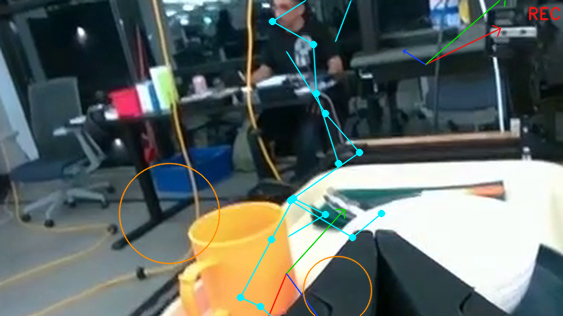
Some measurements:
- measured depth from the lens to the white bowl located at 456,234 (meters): 0.40
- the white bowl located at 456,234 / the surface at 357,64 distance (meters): 0.80
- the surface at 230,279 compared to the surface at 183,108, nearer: surface at 230,279
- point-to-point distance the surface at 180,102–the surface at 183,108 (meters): 0.05
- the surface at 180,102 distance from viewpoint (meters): 2.40
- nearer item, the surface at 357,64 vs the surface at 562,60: surface at 562,60
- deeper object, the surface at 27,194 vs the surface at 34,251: surface at 27,194
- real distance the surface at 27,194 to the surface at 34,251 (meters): 1.10
